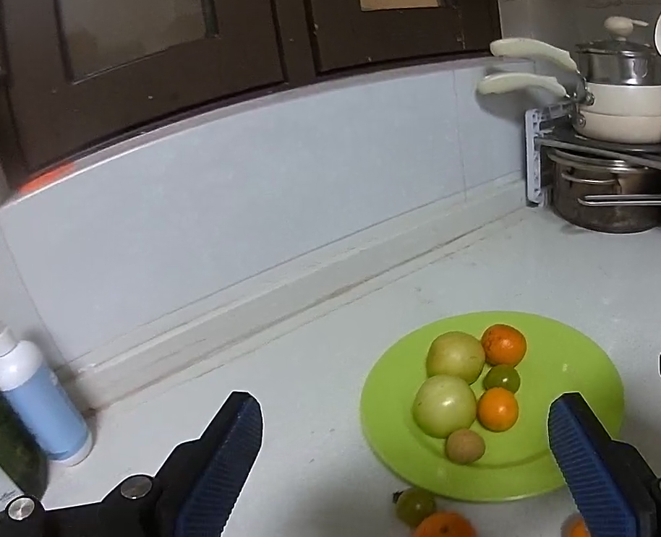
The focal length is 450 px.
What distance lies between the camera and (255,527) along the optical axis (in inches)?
11.35

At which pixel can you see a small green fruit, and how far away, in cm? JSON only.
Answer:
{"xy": [413, 507], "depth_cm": 25.4}

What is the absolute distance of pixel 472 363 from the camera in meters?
0.345

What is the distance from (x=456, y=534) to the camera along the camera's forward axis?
219mm

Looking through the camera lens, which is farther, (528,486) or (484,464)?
(484,464)

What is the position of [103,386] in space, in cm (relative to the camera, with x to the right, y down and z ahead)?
(-26.2, 12.8, 44.5)

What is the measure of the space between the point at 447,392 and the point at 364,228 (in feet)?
0.976

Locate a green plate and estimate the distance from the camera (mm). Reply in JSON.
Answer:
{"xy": [576, 368], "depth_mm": 334}

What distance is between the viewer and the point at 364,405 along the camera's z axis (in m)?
0.353

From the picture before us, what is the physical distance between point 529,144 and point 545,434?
0.478m

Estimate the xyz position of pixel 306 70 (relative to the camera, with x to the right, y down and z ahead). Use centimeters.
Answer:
(-3.8, -25.2, 52.8)

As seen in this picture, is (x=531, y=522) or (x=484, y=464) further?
(x=484, y=464)

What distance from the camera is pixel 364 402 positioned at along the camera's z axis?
0.355 metres

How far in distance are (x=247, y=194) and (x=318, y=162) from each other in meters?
0.092

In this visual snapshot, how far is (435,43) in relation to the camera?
0.596m

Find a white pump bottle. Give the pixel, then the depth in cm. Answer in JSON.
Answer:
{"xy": [37, 388], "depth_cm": 33.6}

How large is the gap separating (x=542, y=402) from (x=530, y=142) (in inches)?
17.56

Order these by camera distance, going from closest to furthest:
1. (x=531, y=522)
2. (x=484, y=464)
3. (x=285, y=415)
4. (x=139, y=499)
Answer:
(x=139, y=499)
(x=531, y=522)
(x=484, y=464)
(x=285, y=415)

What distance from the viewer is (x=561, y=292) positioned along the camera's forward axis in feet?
1.503

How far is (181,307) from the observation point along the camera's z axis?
48.3cm
